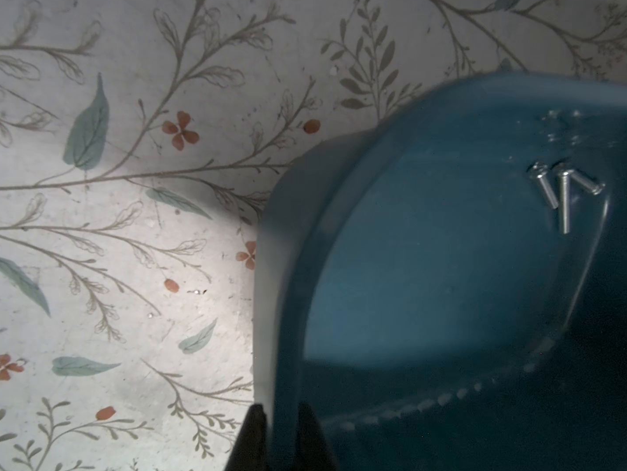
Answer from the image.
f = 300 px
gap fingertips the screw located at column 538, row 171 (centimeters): 17
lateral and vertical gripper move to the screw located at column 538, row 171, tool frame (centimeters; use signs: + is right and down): 14, -5
